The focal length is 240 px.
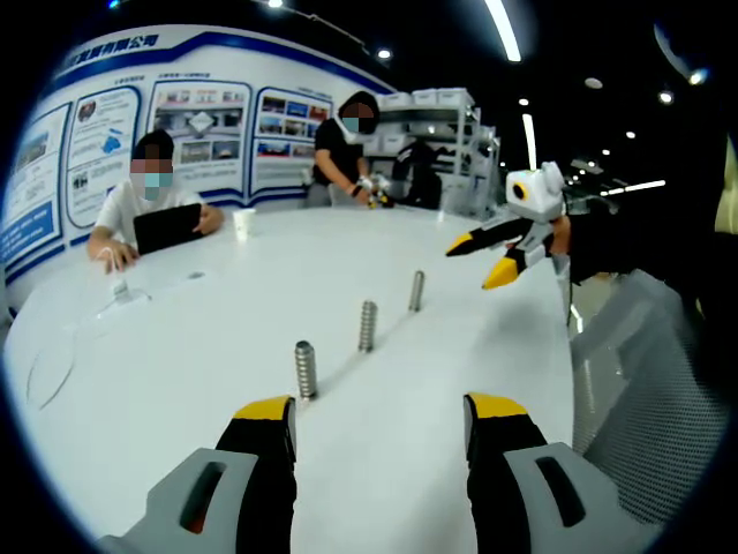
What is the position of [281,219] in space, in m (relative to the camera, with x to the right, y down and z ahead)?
(-0.381, -0.260, 0.923)

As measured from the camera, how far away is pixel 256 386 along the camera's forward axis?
0.195 metres

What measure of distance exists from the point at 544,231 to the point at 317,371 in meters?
0.321

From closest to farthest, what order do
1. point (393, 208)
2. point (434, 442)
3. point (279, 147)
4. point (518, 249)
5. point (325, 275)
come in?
point (434, 442) < point (518, 249) < point (325, 275) < point (393, 208) < point (279, 147)

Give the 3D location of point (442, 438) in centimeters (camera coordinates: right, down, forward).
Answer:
(5.4, 12.6, 16.5)

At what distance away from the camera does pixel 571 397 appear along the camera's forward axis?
19.2 cm

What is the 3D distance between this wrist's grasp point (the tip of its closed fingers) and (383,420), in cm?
8.6

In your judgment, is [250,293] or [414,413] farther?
[250,293]

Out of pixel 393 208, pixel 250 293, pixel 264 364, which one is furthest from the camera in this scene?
pixel 393 208

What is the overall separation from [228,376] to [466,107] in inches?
109.26

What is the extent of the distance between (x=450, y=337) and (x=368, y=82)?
11.824 feet

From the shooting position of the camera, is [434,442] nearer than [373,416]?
Yes

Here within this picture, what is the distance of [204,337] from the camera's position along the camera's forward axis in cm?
23.9

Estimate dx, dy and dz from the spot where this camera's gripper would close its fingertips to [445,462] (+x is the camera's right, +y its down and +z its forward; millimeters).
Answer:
(50, 77, 29)

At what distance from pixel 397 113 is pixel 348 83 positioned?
776mm

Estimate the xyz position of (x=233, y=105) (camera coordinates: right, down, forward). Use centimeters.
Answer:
(-124.8, -156.6, 145.0)

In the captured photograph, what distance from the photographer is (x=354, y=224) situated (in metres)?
0.923

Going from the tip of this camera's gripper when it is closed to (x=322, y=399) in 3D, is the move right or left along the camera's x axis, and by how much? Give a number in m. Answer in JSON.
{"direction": "left", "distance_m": 0.050}

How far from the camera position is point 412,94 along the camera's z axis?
2.106 metres

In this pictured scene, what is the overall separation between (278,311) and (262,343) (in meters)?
0.073

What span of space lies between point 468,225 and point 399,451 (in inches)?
48.58

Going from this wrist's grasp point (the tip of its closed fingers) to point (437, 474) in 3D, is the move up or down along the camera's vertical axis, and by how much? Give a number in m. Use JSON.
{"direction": "down", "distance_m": 0.081}

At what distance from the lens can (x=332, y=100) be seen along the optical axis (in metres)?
2.264

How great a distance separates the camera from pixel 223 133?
151.4 centimetres

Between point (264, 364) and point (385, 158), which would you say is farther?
point (385, 158)

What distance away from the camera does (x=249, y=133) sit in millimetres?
1721

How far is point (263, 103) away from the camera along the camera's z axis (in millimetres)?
1661
